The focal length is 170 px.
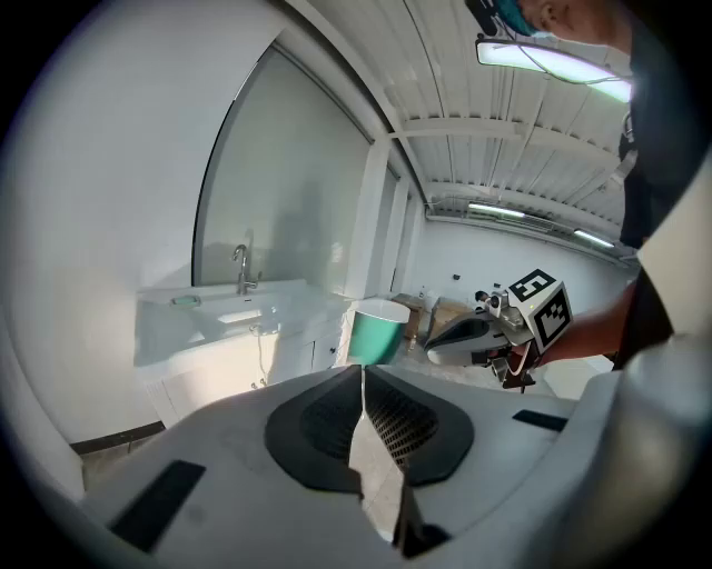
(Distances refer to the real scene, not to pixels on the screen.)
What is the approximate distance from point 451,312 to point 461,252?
2.602 m

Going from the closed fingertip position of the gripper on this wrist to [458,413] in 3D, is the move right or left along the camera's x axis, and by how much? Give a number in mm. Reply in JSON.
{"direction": "right", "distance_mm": 32}

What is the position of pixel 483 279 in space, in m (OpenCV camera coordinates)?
(3.179, -0.092, 3.714)

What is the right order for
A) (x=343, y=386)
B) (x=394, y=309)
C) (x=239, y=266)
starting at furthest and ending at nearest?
(x=394, y=309), (x=239, y=266), (x=343, y=386)

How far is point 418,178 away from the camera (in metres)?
2.657

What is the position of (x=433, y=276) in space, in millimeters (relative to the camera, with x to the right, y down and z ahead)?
(2002, -187, 4285)

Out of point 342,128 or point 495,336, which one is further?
point 342,128

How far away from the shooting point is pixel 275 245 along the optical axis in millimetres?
1037

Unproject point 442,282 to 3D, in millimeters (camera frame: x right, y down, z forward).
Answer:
(2219, -7, 4195)

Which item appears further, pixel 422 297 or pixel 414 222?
pixel 414 222

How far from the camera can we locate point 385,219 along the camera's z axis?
2.560 m

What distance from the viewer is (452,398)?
0.203 feet

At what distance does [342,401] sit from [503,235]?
511.4 cm

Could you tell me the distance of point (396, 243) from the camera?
2741 millimetres

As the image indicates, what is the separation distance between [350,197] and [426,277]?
3.394 m

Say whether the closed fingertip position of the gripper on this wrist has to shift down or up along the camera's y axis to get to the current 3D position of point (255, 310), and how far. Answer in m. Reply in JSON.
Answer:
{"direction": "down", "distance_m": 0.084}

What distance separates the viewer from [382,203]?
7.659ft

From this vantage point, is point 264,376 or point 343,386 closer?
point 343,386

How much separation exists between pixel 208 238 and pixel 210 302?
1.146 feet

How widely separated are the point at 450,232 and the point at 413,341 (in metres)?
3.388

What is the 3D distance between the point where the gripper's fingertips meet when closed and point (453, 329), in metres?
0.169

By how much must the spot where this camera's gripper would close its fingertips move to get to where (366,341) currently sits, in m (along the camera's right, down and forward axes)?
(0.051, 0.384, 1.098)

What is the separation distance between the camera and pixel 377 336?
1.177 meters

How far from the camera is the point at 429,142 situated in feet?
6.038

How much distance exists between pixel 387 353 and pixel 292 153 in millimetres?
1675

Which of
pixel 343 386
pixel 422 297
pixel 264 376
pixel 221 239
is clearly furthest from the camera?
pixel 422 297

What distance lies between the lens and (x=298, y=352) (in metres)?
0.627
